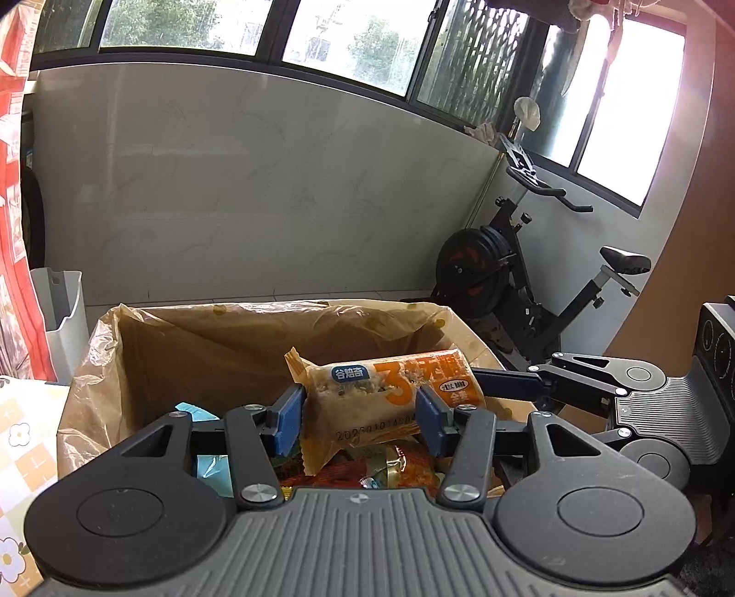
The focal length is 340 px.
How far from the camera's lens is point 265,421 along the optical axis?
102mm

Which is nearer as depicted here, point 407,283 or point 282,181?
point 282,181

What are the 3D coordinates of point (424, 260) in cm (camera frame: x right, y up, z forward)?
(38.3, 29.7, 198.7)

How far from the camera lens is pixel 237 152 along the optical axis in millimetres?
1152

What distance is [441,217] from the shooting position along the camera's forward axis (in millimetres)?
1855

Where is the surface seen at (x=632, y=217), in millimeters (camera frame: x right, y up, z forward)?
(1276, 437, 1183)

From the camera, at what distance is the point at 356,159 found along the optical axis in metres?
1.414

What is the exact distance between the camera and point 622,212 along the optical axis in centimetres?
122.4

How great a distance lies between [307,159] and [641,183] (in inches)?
64.07

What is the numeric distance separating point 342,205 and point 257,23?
36.46 inches

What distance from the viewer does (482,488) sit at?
2.39 inches

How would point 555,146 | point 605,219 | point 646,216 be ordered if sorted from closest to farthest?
point 646,216 → point 605,219 → point 555,146

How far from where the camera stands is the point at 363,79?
1330 millimetres

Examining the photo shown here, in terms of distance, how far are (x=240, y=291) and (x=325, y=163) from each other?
690 mm

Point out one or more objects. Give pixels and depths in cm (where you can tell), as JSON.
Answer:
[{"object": "flowered check cloth", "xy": [18, 441]}, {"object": "open cardboard box", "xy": [151, 335], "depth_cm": 22.6}, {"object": "exercise bike", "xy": [519, 280]}, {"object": "white bin", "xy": [64, 312]}]

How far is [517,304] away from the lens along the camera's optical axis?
55.44 inches

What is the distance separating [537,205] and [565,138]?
482 millimetres

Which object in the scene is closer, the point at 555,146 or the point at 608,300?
the point at 608,300
